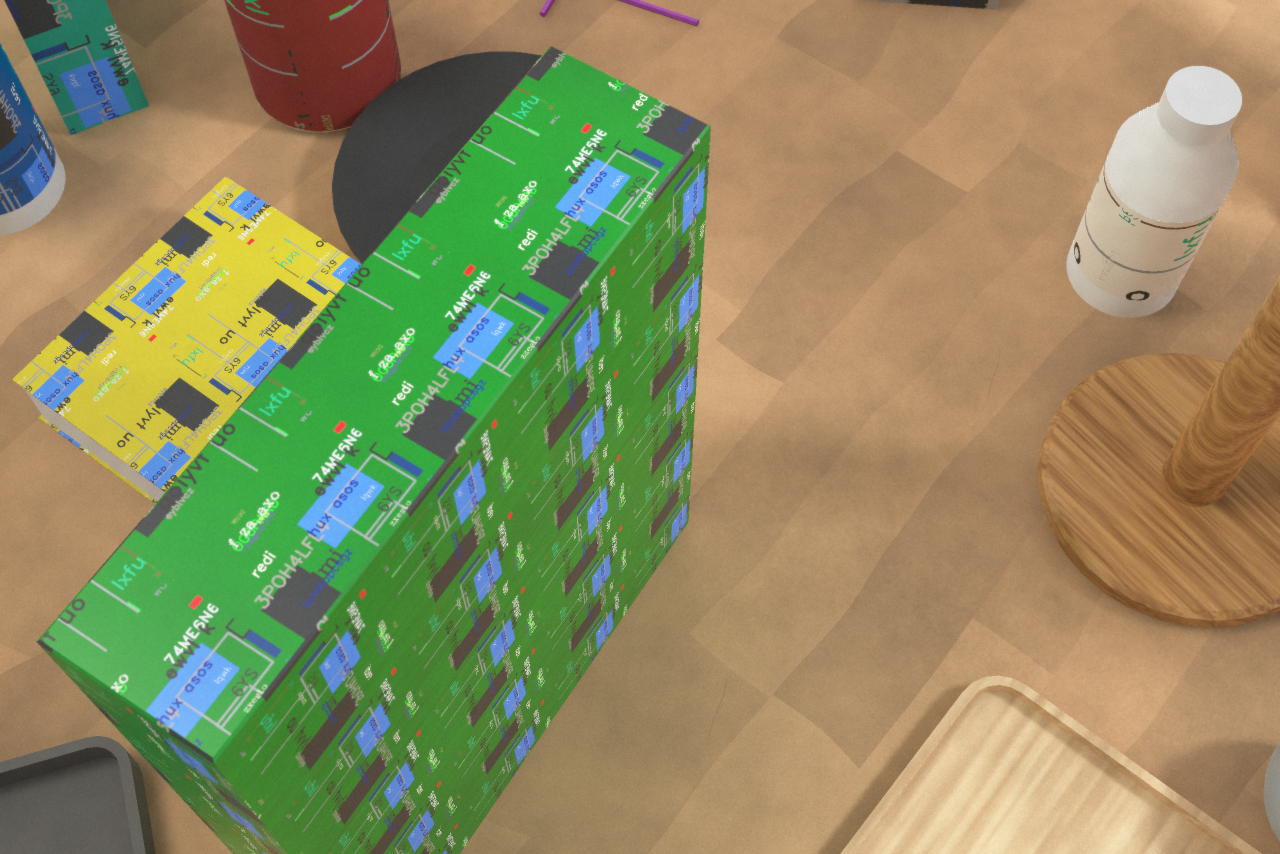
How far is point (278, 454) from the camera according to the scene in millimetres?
414

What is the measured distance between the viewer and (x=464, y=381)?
1.392ft

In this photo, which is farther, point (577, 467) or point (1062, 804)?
point (1062, 804)

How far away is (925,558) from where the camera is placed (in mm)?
694

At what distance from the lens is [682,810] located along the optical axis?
64.4cm

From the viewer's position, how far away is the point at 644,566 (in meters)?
0.67

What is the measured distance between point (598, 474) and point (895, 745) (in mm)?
198

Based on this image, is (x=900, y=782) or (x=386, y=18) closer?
(x=900, y=782)

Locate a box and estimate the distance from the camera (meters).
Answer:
(425, 495), 0.411 meters

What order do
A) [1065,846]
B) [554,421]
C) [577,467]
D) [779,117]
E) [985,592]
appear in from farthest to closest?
[779,117] → [985,592] → [1065,846] → [577,467] → [554,421]

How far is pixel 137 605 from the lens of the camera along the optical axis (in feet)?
1.30

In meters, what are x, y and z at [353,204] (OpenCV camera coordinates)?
(-0.134, -0.104, 0.764)

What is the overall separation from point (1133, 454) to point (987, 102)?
0.681 feet

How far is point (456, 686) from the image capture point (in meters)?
0.52

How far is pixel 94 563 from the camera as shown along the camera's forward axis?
2.278ft

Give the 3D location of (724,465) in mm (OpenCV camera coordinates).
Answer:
(37, 17, 715)

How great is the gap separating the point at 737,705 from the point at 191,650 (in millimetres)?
317

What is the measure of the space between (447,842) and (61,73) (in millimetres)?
409
